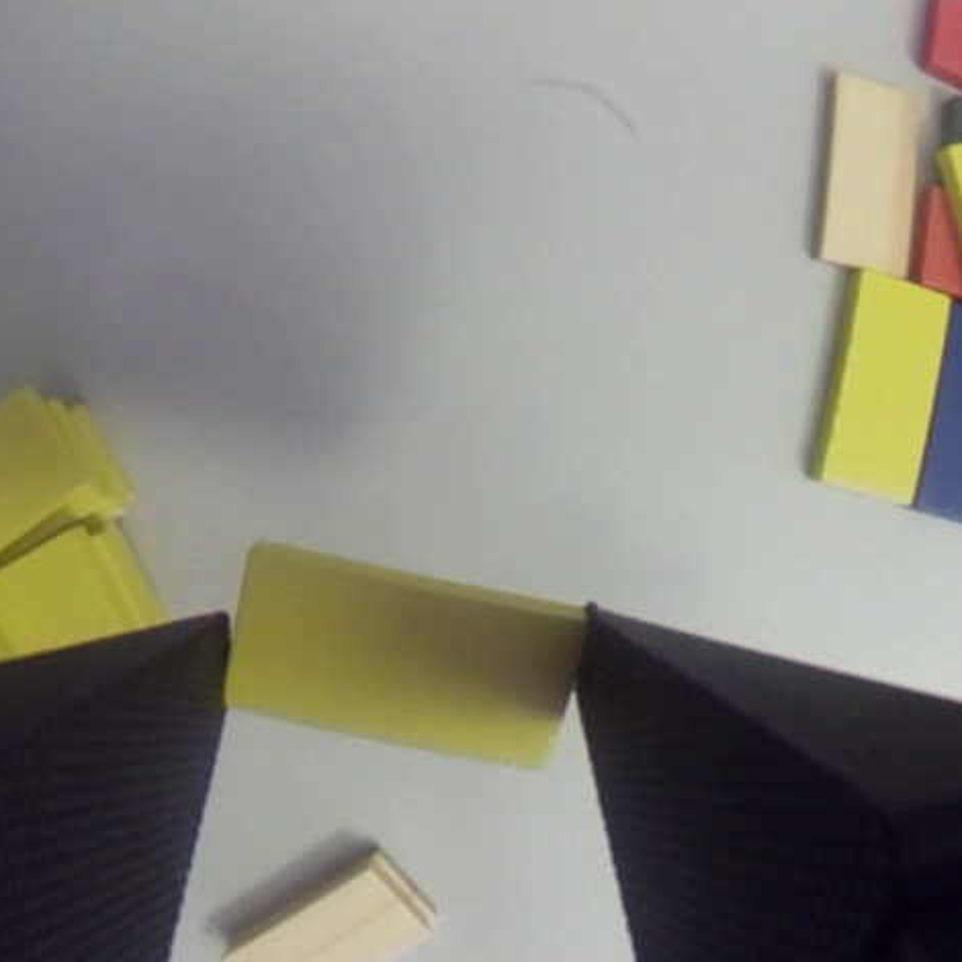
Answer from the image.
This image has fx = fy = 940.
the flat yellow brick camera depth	5.2 inches
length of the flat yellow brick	2.0 inches
